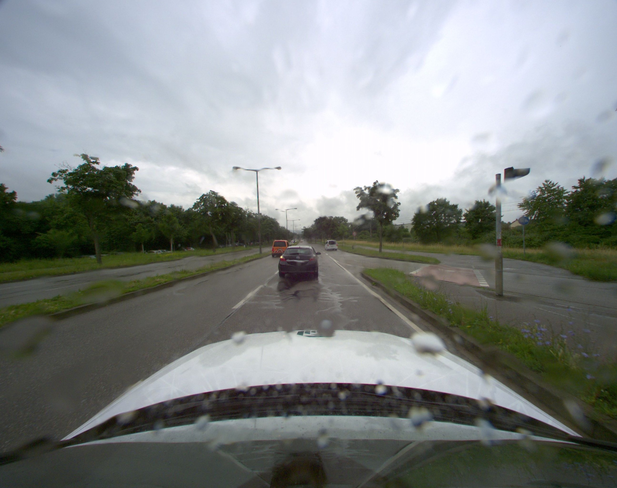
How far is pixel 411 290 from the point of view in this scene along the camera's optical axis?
620 cm

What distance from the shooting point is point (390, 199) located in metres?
25.5

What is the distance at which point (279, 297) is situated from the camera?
28.6ft

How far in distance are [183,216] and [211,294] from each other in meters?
74.6

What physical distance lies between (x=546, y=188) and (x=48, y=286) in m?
60.9

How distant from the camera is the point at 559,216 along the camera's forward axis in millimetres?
37503

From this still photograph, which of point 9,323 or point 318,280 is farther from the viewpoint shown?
point 318,280

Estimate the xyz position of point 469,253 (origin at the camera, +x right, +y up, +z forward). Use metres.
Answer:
(14.34, -1.00, 21.21)

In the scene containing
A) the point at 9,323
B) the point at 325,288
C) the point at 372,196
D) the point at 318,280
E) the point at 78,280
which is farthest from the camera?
the point at 372,196

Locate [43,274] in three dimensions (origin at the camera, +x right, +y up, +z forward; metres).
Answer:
(-17.64, -2.08, 15.10)

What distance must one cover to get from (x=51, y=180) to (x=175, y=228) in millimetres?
13119

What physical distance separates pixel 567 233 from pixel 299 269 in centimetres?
4535

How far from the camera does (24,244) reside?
32486 millimetres

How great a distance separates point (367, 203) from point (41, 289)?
2428 centimetres

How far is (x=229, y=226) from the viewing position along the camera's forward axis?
54.8 m

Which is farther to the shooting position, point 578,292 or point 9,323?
point 578,292

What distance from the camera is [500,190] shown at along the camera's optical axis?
6.27 meters

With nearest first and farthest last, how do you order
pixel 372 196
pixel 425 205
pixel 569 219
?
1. pixel 372 196
2. pixel 569 219
3. pixel 425 205

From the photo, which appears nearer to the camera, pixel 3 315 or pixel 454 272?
pixel 3 315

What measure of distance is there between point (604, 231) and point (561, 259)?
1233 inches

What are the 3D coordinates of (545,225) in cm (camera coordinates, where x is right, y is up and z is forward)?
(3743, 271, 3713)

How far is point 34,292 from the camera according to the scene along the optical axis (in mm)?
8951

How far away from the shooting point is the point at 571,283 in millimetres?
8396
